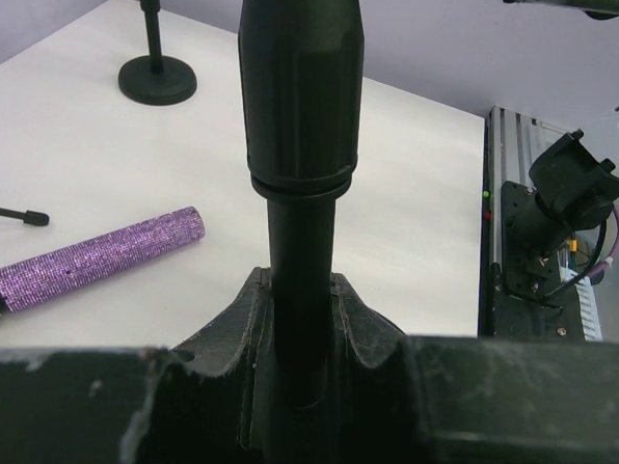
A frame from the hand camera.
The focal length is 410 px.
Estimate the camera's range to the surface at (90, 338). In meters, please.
approximately 0.359 metres
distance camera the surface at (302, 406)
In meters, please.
approximately 0.125 metres
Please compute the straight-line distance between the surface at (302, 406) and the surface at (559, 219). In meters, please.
approximately 0.440 metres
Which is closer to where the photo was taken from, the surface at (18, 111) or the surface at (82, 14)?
the surface at (18, 111)
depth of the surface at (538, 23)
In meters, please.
approximately 0.620 metres
